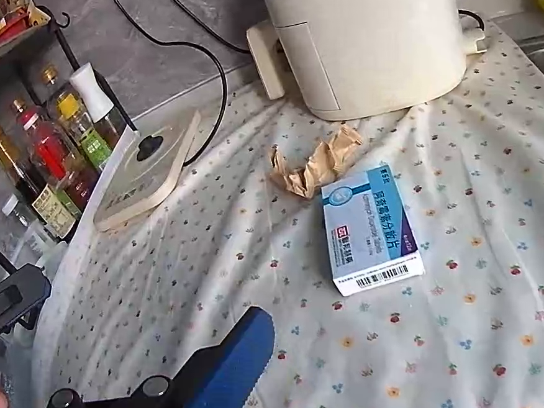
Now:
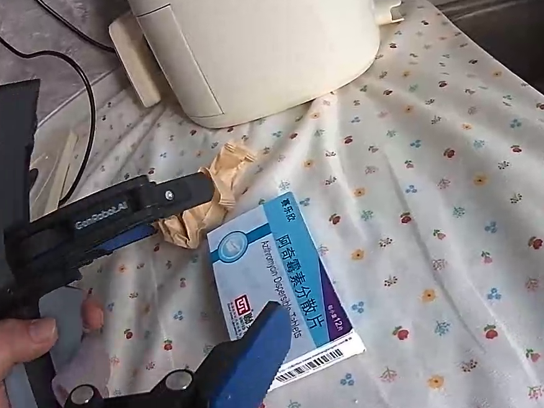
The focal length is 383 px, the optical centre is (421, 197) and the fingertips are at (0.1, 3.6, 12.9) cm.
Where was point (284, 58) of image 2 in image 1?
[390, 72]
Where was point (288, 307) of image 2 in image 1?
[374, 235]
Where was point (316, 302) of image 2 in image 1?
[396, 233]
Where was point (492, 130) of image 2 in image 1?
[541, 137]
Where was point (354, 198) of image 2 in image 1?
[433, 176]
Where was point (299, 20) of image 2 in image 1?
[403, 44]
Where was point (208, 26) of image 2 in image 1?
[332, 42]
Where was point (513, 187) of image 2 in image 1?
out of view
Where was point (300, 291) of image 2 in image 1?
[386, 225]
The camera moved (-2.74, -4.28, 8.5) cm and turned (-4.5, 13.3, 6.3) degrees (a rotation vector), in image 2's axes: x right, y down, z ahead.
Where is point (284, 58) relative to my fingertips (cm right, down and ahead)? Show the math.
Match in image 1: (390, 72)
Lens distortion: too large to triangulate
Depth ≈ 27.2 cm
Right of the camera ≈ -10.8 cm
Down from the camera ≈ -11.0 cm
Offset = (right, down, depth) − fingertips = (-10.8, -11.0, 27.2) − (0.1, 3.6, 12.9) = (-10.9, -14.6, 14.3) cm
If I closed now, would that point be between the fingertips? no
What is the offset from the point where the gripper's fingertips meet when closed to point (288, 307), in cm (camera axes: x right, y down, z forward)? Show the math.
Match in image 1: (374, 235)
Lens distortion: too large to triangulate
Depth ≈ 18.0 cm
Right of the camera ≈ -6.8 cm
Down from the camera ≈ 5.6 cm
Offset = (right, down, depth) − fingertips = (-6.8, 5.6, 18.0) − (0.1, 3.6, 12.9) = (-6.9, 2.0, 5.1) cm
If I closed now, would that point be between the fingertips? no
